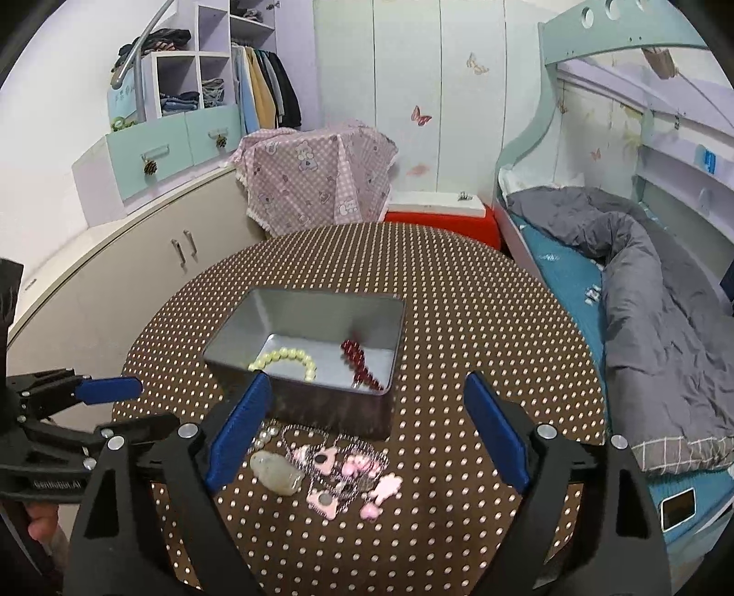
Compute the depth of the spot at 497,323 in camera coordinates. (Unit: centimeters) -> 29.0 cm
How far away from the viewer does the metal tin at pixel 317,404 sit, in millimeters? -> 179 mm
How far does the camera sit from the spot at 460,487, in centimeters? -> 16.0 cm
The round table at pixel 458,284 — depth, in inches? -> 13.7 in
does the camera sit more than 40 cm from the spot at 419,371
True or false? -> False
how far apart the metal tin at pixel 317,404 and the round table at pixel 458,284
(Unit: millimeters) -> 245 mm
